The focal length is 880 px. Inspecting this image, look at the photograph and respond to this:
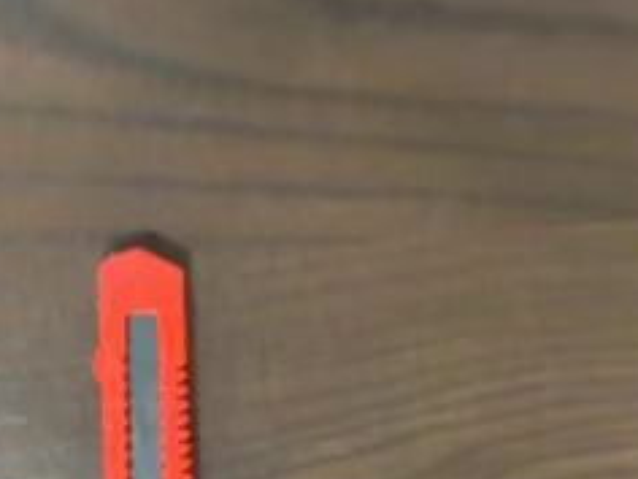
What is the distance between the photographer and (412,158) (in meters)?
0.269

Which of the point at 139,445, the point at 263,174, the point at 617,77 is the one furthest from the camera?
the point at 617,77

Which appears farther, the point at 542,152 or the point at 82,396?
the point at 542,152

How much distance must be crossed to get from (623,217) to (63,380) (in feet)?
0.568

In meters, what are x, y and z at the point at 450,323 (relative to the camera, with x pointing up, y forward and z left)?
(-0.025, 0.266, -0.037)

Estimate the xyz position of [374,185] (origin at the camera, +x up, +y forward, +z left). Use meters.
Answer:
(0.016, 0.266, -0.015)

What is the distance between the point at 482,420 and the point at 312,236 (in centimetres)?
7.4

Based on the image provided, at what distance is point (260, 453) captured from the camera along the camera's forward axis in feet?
0.826

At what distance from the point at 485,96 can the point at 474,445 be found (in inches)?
4.08

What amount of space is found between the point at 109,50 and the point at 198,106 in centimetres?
3.1

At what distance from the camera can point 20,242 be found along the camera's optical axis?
24.6cm

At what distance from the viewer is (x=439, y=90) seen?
273 mm

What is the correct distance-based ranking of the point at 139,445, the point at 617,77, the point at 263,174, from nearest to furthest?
the point at 139,445 → the point at 263,174 → the point at 617,77

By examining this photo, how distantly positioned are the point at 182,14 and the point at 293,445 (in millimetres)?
131

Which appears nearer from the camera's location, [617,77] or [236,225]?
[236,225]

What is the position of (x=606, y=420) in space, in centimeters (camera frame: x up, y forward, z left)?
(-5.4, 27.1, -8.4)

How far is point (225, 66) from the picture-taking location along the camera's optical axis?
262 mm

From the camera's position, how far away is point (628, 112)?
28.3 centimetres

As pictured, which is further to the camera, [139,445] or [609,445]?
[609,445]

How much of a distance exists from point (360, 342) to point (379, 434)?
0.090 feet

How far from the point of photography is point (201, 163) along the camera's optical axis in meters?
0.258

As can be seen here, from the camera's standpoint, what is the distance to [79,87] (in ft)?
0.832

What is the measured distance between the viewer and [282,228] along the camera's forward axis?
26.0cm
